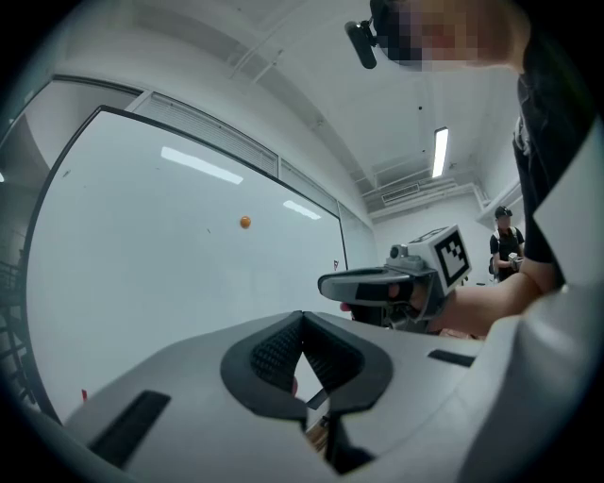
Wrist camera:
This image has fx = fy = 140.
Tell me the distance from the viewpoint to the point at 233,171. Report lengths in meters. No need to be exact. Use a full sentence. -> The distance between the lens and the point at 233,171 is 0.39 meters.
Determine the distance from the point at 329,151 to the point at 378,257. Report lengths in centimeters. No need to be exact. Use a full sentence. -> The distance separating the point at 329,151 and the point at 378,257 is roughly 286 centimeters.
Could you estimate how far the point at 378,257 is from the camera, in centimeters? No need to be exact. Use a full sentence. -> The estimated depth of the point at 378,257 from the camera is 354 centimeters.
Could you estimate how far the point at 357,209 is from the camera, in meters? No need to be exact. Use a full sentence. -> Relative to the camera, the point at 357,209 sits at a depth of 2.76 meters.
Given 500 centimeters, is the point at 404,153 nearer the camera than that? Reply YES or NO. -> YES
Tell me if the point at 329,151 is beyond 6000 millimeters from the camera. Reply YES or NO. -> NO
